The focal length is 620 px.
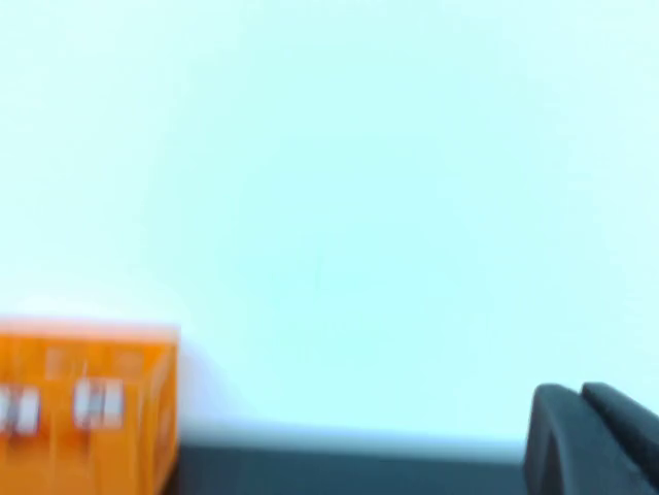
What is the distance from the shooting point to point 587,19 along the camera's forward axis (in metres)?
0.549

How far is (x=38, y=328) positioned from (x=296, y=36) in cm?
36.2

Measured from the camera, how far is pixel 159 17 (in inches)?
21.74

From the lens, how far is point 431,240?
594mm

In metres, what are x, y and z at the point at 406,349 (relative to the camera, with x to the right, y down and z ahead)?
(0.078, 0.088, 0.625)

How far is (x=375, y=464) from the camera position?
595mm

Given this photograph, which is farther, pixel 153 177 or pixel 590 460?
pixel 153 177

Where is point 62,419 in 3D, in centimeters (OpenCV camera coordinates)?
(-19.9, 11.9, 47.2)

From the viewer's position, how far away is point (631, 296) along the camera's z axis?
60.7 centimetres

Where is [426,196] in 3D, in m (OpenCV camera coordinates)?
(0.093, -0.060, 0.584)

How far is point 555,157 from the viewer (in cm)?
57.5

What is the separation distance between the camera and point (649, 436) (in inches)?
3.68

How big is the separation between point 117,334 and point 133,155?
6.72 inches

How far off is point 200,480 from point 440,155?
14.26 inches

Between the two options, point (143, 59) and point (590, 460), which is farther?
point (143, 59)

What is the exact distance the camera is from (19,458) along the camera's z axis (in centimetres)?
48.2

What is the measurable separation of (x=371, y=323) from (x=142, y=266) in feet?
0.754

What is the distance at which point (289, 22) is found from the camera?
1.809ft

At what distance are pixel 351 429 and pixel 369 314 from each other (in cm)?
12.7
